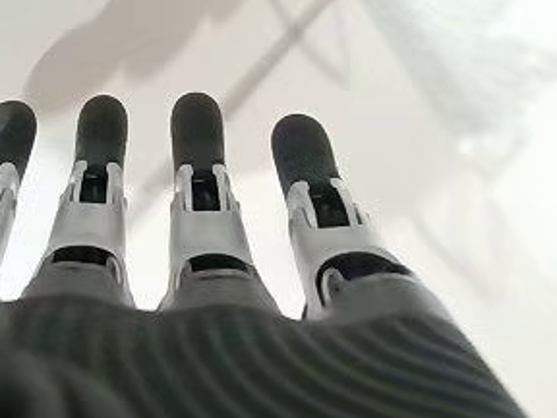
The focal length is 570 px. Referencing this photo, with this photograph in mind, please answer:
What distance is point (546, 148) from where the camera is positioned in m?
0.538

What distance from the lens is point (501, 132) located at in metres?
0.539

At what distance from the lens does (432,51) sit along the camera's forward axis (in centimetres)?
51.9

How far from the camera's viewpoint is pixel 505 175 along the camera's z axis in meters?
0.556

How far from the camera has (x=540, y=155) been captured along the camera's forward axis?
0.541 metres
